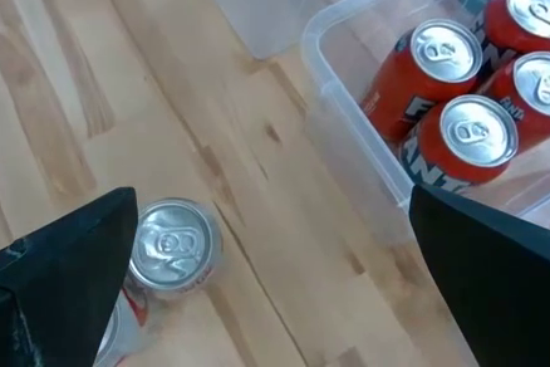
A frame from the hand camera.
Prompt: Panning a tight window horizontally from the red soda can at pixel [539, 86] toward the silver can at pixel [176, 258]: is that a pan to the left or right?
Response: left

Prompt: Which word wrongly describes where the silver can at pixel [176, 258] is relative to the red soda can at pixel [539, 86], right or left?
Response: right

